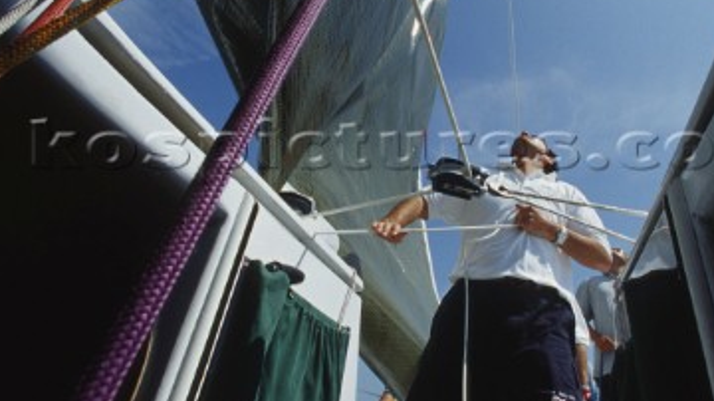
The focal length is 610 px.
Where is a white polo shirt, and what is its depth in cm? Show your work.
Position in the image: (512, 239)
Edge pixels: (429, 215), (607, 243)
Size in the image = √((607 - 429)² + (243 - 215)²) = 180 px
Real size ≈ 64.3 cm
Distance = focal length · real size / size in the image = 610 · 64.3 / 180 = 217.9 cm
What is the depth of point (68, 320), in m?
1.187
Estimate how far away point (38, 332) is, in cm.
117.1
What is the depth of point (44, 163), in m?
1.105
